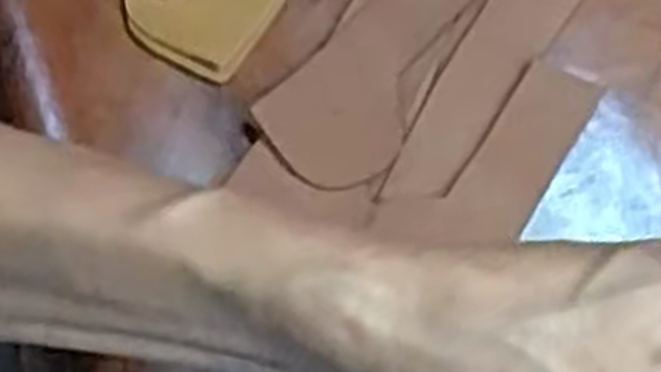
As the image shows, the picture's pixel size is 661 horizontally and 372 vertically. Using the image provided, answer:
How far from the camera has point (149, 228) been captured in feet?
0.946

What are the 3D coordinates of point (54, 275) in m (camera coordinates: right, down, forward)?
(-0.069, 0.023, 0.301)

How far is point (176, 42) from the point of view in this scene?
0.509m

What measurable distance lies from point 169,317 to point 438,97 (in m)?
0.236

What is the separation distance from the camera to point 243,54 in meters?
0.512

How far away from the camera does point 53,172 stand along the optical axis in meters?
0.302

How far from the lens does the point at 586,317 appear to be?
265 millimetres

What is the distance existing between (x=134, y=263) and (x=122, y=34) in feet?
0.788

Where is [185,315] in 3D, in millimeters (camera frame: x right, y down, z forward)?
(-36, 32, 294)

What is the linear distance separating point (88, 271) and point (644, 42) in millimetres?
307

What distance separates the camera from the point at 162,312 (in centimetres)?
29.6

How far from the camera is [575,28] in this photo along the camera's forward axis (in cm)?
51.4

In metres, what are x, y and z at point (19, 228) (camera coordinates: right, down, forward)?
(-0.076, 0.010, 0.297)

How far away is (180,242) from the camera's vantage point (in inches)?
11.28

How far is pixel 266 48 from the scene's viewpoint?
0.512 m
